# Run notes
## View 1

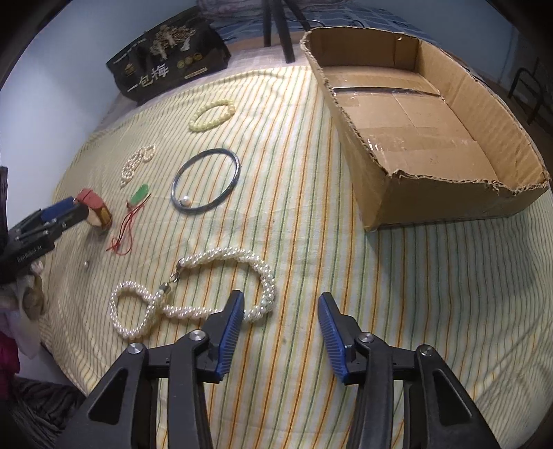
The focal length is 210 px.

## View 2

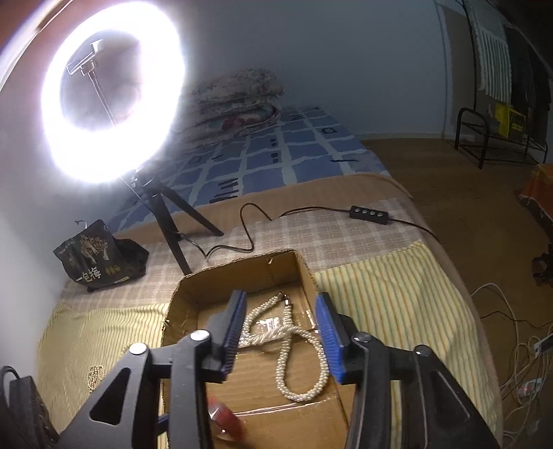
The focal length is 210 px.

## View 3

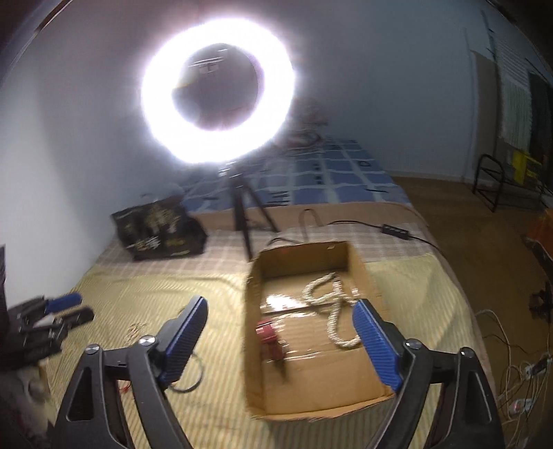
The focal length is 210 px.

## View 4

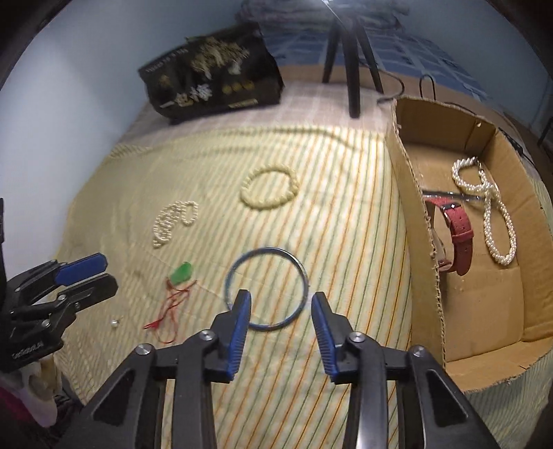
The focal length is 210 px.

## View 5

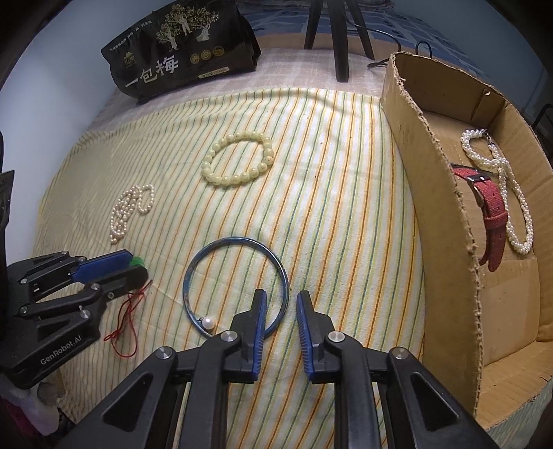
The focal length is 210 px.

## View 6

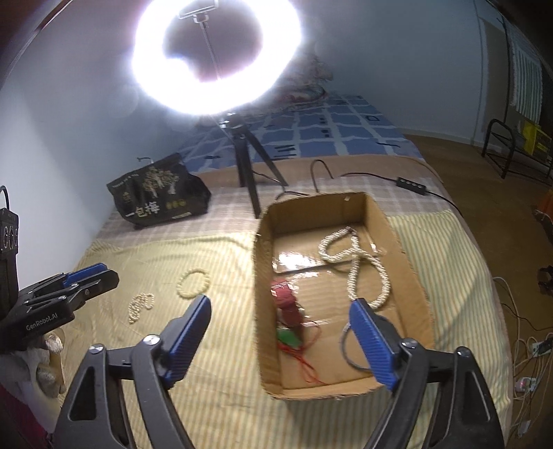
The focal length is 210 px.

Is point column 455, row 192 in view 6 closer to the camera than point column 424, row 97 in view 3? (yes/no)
yes
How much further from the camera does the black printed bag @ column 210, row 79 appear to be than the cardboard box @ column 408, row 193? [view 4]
114 millimeters
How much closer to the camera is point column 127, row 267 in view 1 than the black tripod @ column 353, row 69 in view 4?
39 millimeters
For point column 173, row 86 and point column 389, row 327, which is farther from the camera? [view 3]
point column 173, row 86
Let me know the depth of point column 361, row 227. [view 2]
340 millimeters
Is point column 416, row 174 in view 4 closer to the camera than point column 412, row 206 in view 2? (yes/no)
yes
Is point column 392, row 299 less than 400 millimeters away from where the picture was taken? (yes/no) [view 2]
yes
